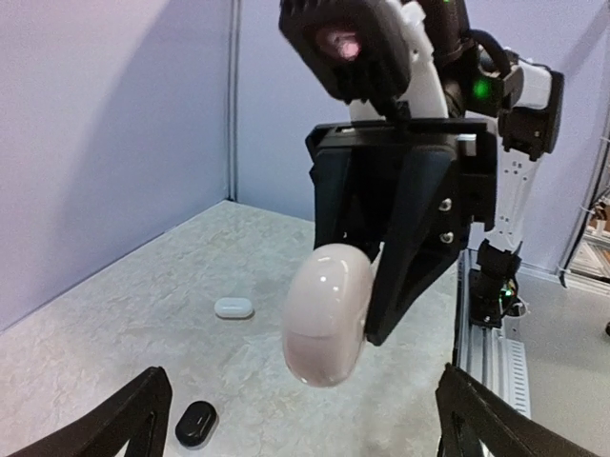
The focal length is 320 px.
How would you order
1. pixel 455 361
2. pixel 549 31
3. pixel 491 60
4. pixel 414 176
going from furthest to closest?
pixel 549 31
pixel 455 361
pixel 491 60
pixel 414 176

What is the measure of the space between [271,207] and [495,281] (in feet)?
2.265

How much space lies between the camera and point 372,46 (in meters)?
0.095

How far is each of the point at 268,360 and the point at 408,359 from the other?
220mm

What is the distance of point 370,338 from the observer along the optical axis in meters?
0.112

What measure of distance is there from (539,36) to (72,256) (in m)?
1.142

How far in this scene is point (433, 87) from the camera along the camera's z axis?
0.129 m

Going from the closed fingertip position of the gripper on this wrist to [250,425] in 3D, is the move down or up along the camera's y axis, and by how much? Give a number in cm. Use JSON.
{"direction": "down", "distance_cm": 20.2}

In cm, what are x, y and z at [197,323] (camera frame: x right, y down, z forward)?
(-17.8, 16.8, 51.5)

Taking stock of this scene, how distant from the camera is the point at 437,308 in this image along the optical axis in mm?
581

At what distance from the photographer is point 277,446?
330mm

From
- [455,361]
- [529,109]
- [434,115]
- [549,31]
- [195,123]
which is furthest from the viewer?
[195,123]

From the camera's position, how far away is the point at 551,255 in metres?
0.690

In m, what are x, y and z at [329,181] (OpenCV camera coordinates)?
(0.012, -0.019, 0.144)

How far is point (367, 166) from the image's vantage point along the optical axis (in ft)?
0.492

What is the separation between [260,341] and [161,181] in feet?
1.626

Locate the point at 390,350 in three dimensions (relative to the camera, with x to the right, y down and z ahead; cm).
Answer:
(14.2, 20.5, 48.6)

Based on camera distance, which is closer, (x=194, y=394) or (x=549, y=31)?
(x=194, y=394)

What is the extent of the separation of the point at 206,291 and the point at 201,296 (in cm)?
1.7

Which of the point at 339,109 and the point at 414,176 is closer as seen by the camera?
the point at 414,176

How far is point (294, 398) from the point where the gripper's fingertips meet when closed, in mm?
357

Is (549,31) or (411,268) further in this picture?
(549,31)

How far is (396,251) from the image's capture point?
0.376ft

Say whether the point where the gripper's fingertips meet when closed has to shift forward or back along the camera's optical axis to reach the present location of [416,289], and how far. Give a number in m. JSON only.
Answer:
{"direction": "forward", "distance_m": 0.039}

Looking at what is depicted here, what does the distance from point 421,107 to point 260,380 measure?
411 mm

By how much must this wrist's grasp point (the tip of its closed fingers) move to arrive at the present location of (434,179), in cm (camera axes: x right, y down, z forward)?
(5.0, -7.0, 2.4)

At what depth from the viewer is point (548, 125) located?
0.355 meters
